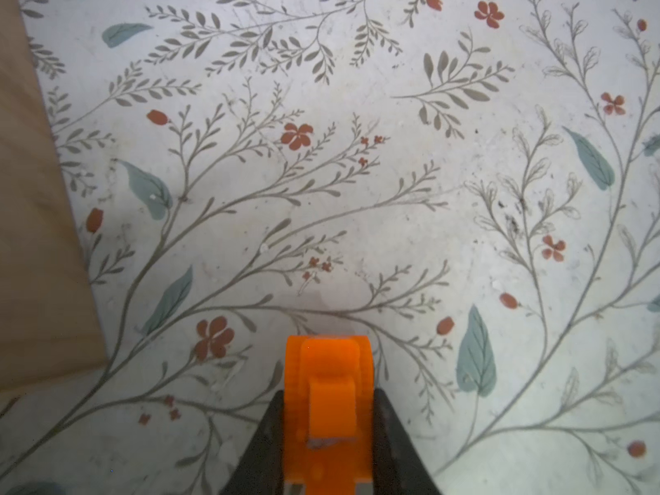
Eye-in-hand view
Estimate the distance that separates the spot at (0, 43) and the orange toy vehicle at (328, 368). Answer in m.
=> 0.174
Camera-wise, the orange toy vehicle at (328, 368) or the spot at (420, 25), which is closer?
=> orange toy vehicle at (328, 368)
How far does the camera sit from the spot at (0, 43)? Answer in m.
=> 0.111
The spot at (556, 71) vs the spot at (539, 260): is the first one farther from the camera? (yes/no)
=> Yes
What's the range from the camera to the spot at (265, 58)? Answer in m.
=> 0.138
Along the viewing direction, how far away is the spot at (483, 179)? Answer in m.
=> 0.132
How far is the spot at (282, 28) from me, looking through this camera? Answer in m.
=> 0.142
